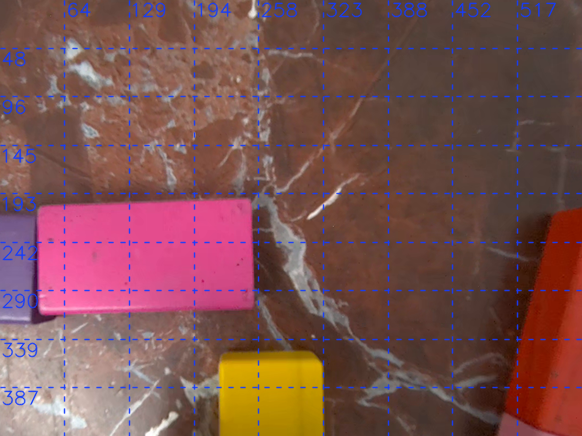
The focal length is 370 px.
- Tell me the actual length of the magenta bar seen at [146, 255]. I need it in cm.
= 6.0
